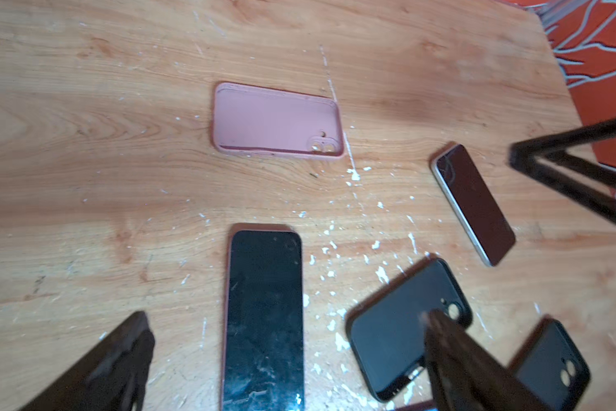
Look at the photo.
- In screen terms, is the empty pink phone case at (275, 120) up or down from the screen-up phone?
= up
- quick check: the screen-up phone to the left of gripper?
= yep
- Is it true that advancing the gripper 24 centimeters would make its fingertips overshoot the screen-up phone?
= yep
